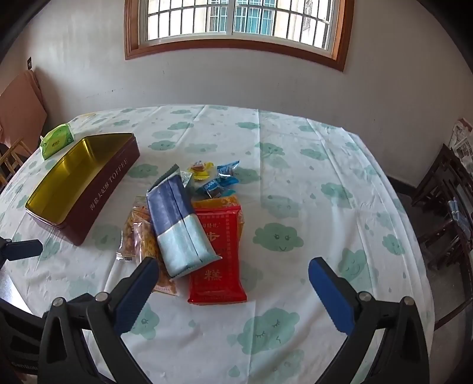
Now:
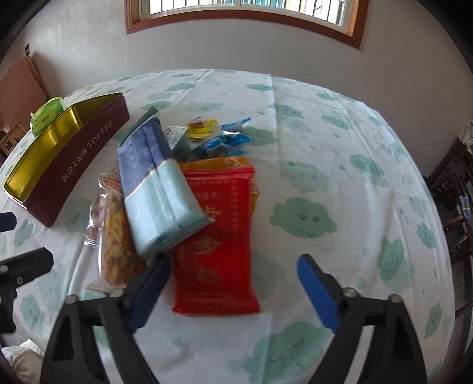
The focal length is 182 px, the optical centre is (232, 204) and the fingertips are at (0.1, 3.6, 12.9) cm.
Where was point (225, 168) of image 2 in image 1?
[221, 206]
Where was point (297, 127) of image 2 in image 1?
[278, 164]
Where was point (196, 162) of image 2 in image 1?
[201, 201]
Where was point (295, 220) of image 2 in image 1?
[271, 239]
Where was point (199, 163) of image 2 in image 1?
[203, 202]
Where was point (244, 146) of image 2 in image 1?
[234, 186]
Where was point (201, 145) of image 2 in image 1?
[203, 186]
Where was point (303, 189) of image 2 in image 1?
[278, 216]
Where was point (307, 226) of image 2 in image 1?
[280, 243]
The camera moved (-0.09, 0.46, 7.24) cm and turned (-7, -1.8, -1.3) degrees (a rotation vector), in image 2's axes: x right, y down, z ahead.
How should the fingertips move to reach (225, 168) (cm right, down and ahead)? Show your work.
Match in image 1: (221, 206)
Lens distortion: small
Without the rotation = (221, 206) rotated by (7, 1.8, 1.3) degrees = (227, 184)
Parallax in y = 184 - 168 = 16 px
Pixels from centre = 184 - 204 = -20 px
Depth = (focal length · move down - pixels from centre · move ahead) / parallax = (182 · 0.46 - (-20) · 7.24) / 16 = (83.72 - (-144.8)) / 16 = 228.52 / 16 = 14.3 cm
Right of the camera = (x - centre x) · depth / focal length = (225 - 232) · 14.3 / 182 = -0.6 cm
Down from the camera = (y - centre y) · depth / focal length = (168 - 204) · 14.3 / 182 = -2.8 cm
Offset = (right, down, depth) - fingertips = (-0.6, -2.8, 14.3) - (0.1, 3.6, 12.9) = (-0.7, -6.4, 1.4) cm
If I closed now, would that point be between the fingertips? no
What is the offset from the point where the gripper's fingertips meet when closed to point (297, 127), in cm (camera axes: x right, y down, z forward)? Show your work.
Match in image 1: (278, 164)
Lens distortion: too large to triangulate
Depth by eye ≈ 25.1 cm
Right of the camera ≈ 10.0 cm
Down from the camera ≈ -11.8 cm
Offset = (right, down, depth) - fingertips = (10.0, -11.8, 25.1) - (0.1, 3.6, 12.9) = (9.9, -15.4, 12.2) cm
If I closed now, would that point be between the fingertips? no
